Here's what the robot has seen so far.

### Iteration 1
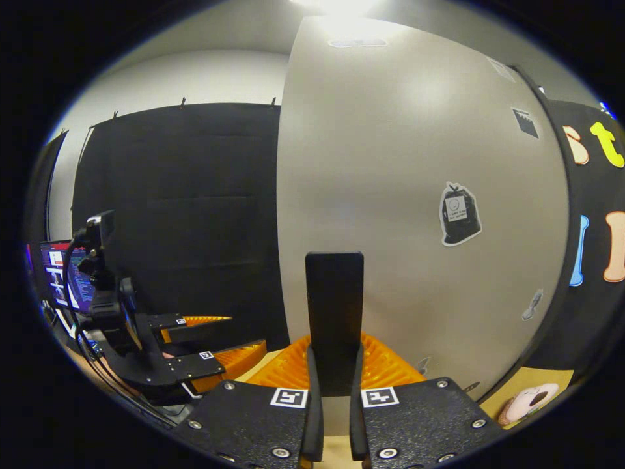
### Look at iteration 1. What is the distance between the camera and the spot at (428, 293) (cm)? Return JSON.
{"answer_cm": 13.0}

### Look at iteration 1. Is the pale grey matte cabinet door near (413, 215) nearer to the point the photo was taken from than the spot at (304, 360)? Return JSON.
{"answer": false}


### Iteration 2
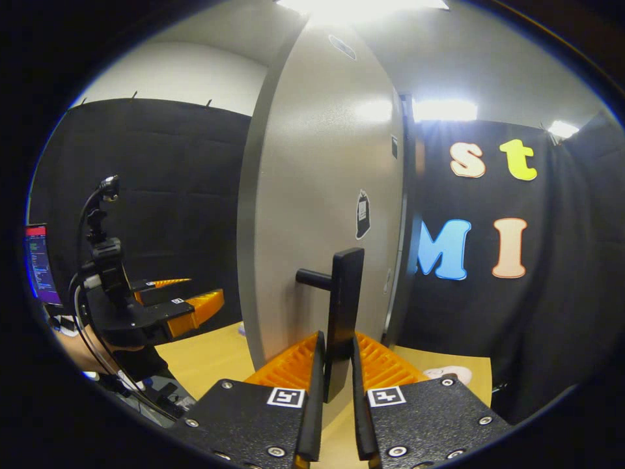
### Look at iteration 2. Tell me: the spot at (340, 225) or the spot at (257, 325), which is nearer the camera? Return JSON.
{"answer": "spot at (257, 325)"}

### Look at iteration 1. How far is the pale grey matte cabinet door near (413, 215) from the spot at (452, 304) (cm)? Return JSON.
{"answer_cm": 8.2}

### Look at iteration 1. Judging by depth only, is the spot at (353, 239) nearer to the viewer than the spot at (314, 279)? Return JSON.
{"answer": false}

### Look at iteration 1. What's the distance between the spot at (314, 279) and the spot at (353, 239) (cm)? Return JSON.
{"answer_cm": 6.5}

